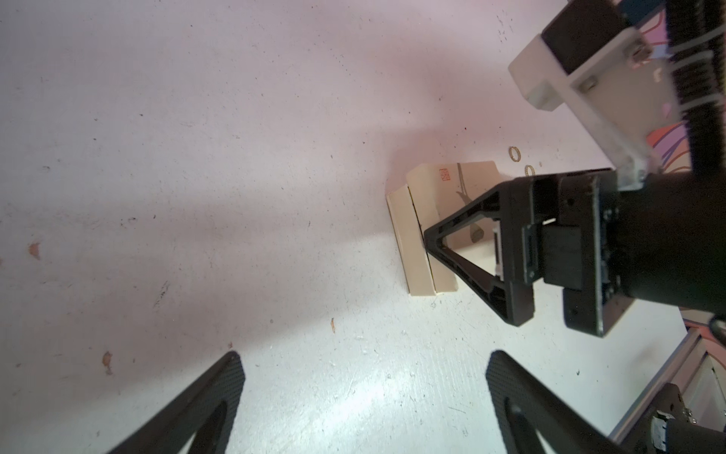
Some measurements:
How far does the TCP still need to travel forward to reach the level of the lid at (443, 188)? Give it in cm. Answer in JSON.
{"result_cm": 12.3}
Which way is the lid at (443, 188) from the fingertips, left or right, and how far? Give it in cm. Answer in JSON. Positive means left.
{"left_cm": -6.1}
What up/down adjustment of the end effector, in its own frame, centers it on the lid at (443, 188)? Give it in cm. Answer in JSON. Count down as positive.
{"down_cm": -2.3}
